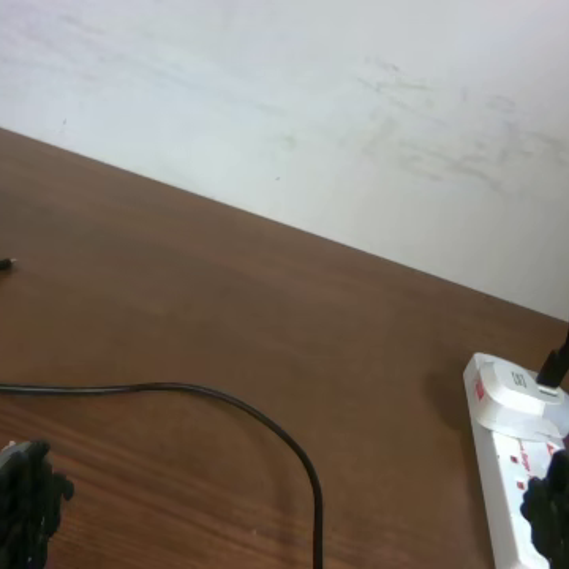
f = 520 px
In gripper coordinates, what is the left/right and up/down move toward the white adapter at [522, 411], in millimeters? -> 150 millimeters to the right, 155 millimeters down
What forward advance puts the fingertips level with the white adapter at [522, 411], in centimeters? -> 21.2 centimeters
